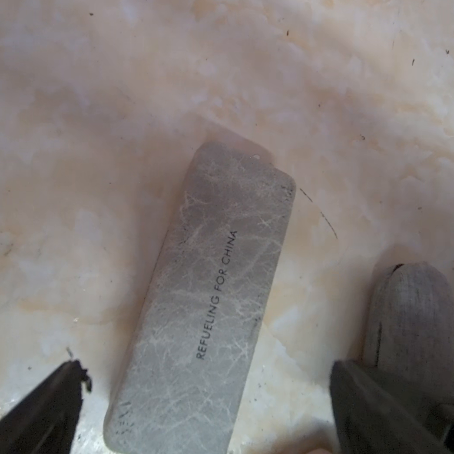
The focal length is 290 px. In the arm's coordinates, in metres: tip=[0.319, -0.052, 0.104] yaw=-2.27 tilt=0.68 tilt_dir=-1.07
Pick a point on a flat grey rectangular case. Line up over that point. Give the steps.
Flat grey rectangular case: pixel (207, 298)
Going straight down, the gripper lands at: (170, 335)
Gap right in the picture ≈ 0.020 m
Gap up in the picture ≈ 0.017 m
Picture right, in the arm's axes = (cos(yaw), sin(yaw)) = (cos(-2.27), sin(-2.27)) = (-0.644, -0.765)
Picture up, in the arm's axes = (-sin(yaw), cos(yaw)) = (0.765, -0.644)
Move = gap right × picture right + gap up × picture up = 0.020 × (-0.644, -0.765) + 0.017 × (0.765, -0.644) = (0.000, -0.026) m
New position = tip + move = (0.319, -0.052) + (0.000, -0.026) = (0.319, -0.078) m
Length of the move = √(0.000² + (-0.026)²) = 0.026 m
Lined up before the move (within 0.02 m)? 0.026 ≥ 0.02, so no
